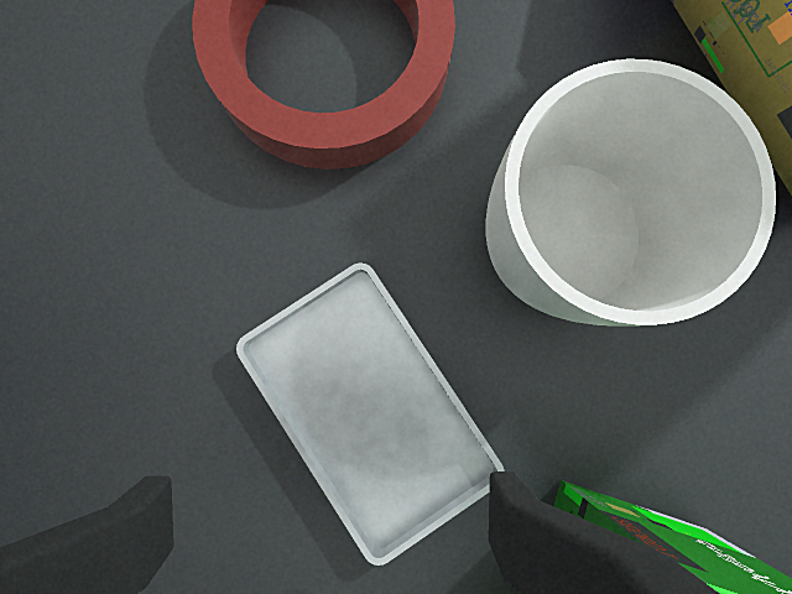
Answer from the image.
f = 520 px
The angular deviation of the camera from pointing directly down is 5°.
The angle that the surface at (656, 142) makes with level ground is 85°.
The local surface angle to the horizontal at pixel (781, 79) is 73°.
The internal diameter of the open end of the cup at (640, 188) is 7.4 centimeters.
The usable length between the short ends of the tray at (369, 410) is 10.0 centimeters.
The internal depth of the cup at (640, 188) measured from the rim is 6.5 centimeters.
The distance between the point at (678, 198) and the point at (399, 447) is 14.6 centimeters.
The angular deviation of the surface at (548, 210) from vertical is 90°.
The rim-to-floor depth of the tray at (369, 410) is 0.9 centimeters.
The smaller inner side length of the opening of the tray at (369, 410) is 5.9 centimeters.
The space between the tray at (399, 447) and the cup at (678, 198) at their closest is 4.1 centimeters.
